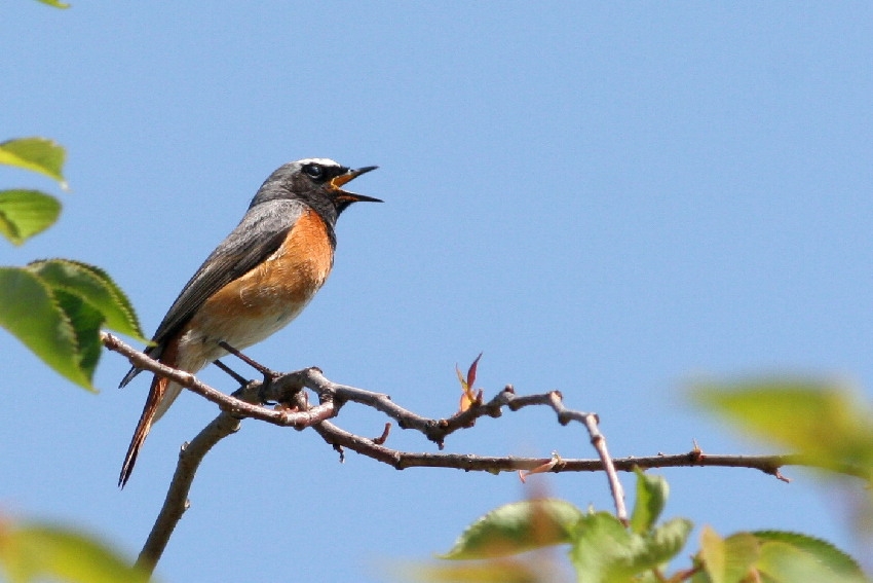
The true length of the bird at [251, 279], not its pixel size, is 13 cm.
